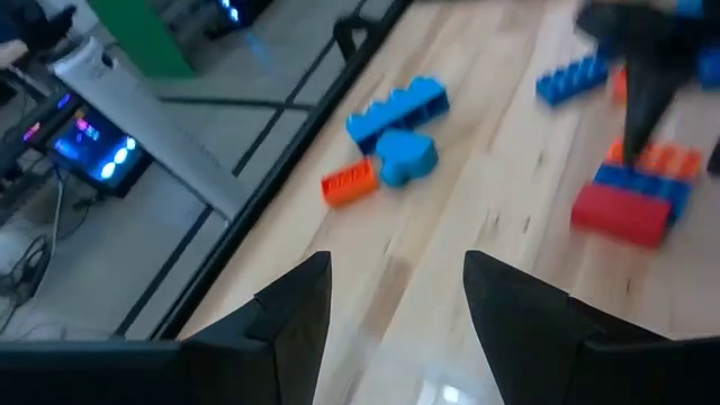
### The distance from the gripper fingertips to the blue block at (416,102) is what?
roughly 365 mm

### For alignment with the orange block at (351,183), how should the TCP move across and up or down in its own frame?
25 mm to the left / 65 mm down

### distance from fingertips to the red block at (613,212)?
roughly 254 mm

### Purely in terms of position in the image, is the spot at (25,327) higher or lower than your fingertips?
lower

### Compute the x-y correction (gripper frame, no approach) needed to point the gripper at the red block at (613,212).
185 mm to the right / 46 mm down

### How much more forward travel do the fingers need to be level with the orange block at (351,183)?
roughly 307 mm

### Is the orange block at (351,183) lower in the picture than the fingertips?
no

